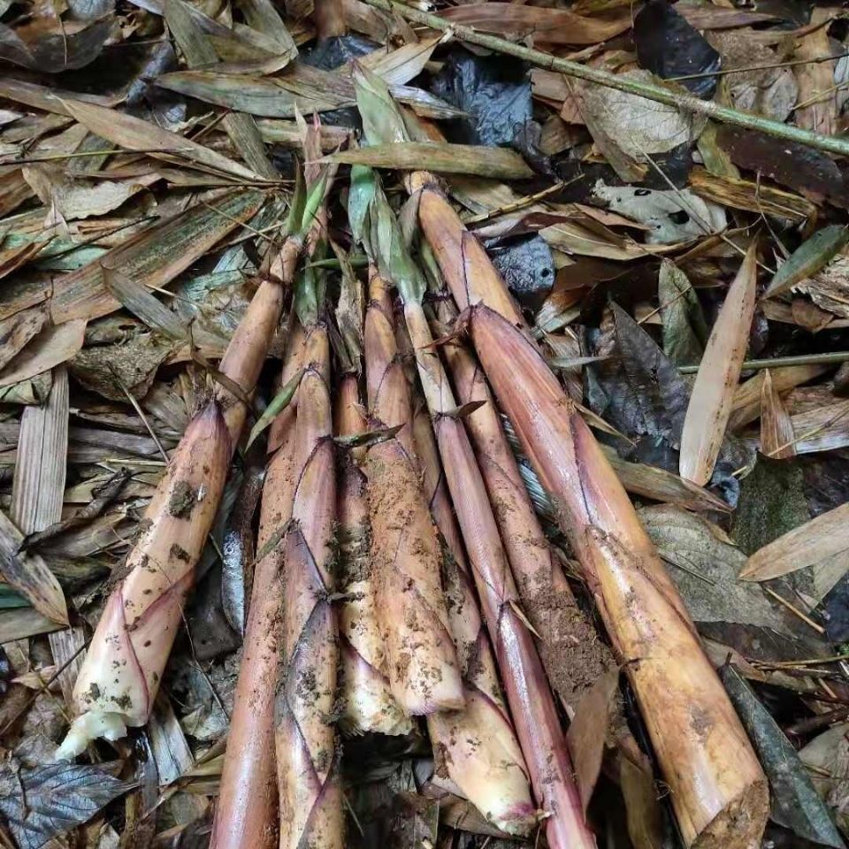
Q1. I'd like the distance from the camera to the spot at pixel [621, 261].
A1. 65.9 centimeters

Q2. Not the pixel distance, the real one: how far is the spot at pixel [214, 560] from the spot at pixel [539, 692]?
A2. 18.4 centimeters

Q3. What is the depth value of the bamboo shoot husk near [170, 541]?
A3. 55.1 centimeters

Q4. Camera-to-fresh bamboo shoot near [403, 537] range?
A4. 53.0 centimeters

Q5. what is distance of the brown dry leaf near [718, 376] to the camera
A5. 61.2 centimeters

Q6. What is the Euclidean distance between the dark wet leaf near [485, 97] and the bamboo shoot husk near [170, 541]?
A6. 35.4 centimeters

